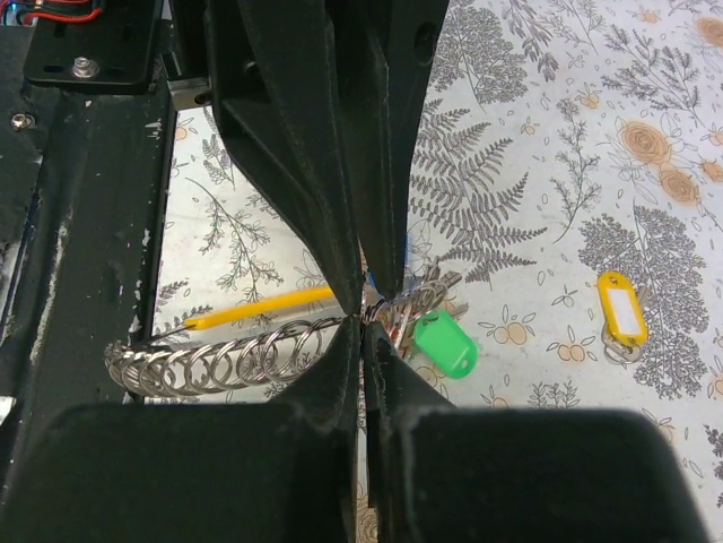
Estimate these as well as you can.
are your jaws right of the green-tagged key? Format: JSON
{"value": false}

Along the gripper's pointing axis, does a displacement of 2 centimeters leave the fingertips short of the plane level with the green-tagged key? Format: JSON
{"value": true}

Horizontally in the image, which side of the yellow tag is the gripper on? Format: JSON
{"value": "left"}

